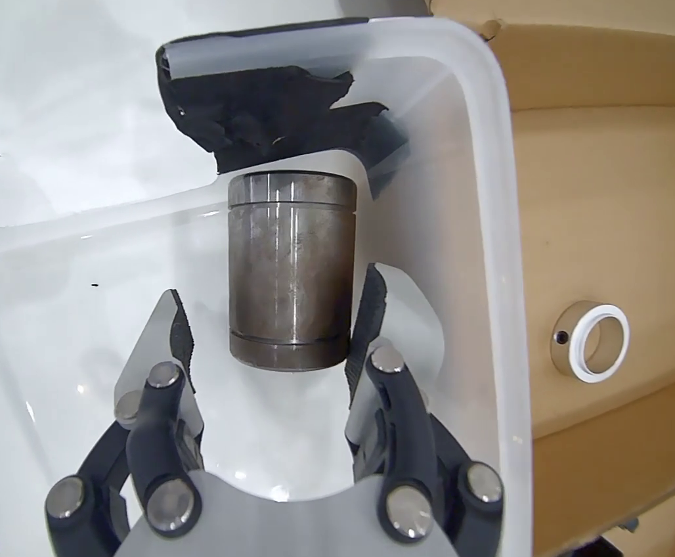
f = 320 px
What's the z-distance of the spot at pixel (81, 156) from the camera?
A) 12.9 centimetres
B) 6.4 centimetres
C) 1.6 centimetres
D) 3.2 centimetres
A
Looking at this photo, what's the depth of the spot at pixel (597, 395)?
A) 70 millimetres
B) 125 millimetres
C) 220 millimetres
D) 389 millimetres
C
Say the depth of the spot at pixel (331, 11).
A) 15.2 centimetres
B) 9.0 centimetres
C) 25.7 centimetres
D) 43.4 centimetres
A
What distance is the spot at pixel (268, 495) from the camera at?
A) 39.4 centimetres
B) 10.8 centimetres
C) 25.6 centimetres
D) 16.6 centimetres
D
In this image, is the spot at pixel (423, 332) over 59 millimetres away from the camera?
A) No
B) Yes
B
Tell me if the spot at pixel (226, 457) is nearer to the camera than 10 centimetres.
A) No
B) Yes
A
